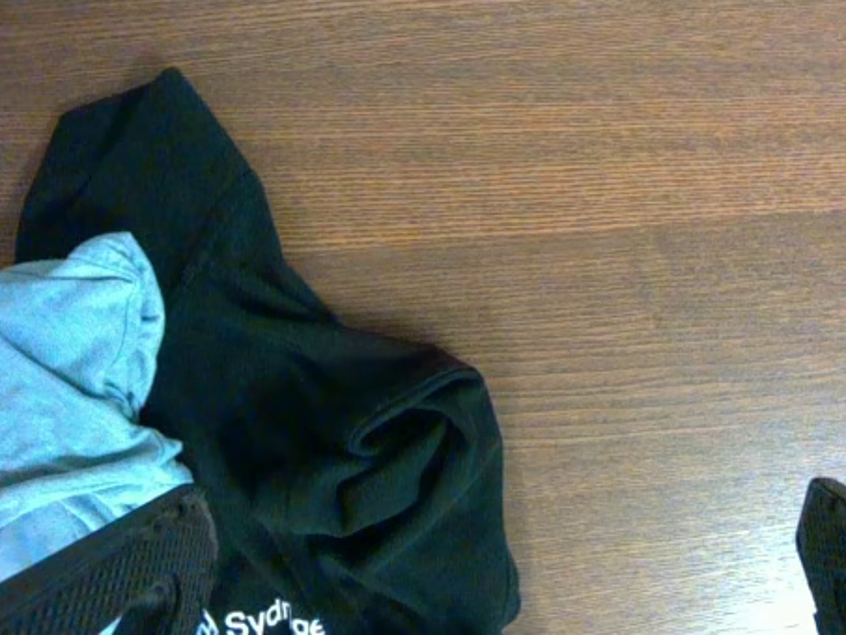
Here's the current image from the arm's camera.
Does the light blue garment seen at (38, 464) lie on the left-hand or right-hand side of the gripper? Left, no doubt.
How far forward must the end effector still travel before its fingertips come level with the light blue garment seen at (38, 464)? 4.4 in in the pointing direction.
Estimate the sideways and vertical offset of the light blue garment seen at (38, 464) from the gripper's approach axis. It's 7.3 in left and 3.5 in down.
